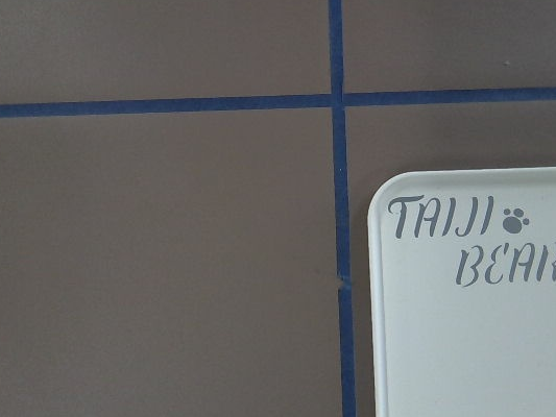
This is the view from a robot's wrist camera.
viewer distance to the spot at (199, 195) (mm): 363
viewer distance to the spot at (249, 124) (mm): 363
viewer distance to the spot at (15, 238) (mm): 364
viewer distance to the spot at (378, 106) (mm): 361
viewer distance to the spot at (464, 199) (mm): 358
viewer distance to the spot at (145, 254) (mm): 363
